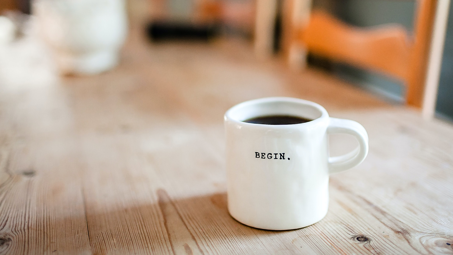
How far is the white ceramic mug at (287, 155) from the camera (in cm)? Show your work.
Edge pixels: (226, 152), (368, 152)
Actual span ≈ 13.5 cm
Span in pixels = 368 − 226 = 142 px
Focal length ≈ 370 px
Depth = focal length × actual span ÷ span in pixels = 370 × 13.5 ÷ 142 = 35.2 cm
